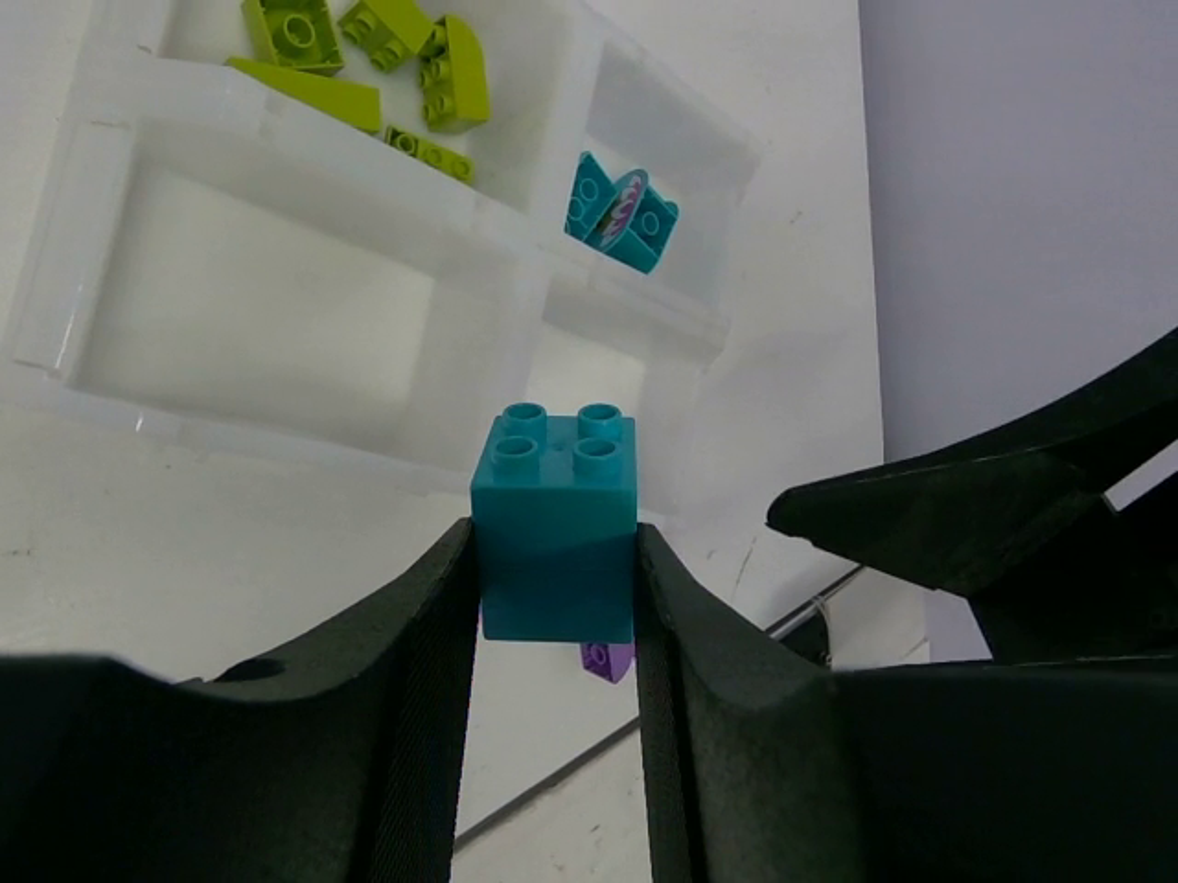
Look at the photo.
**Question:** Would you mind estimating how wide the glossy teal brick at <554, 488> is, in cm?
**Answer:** Close to 3.0cm.

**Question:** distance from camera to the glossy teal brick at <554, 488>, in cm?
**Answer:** Approximately 13.0cm.

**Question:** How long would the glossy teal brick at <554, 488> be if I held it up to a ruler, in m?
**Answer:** I'd guess 0.046m.

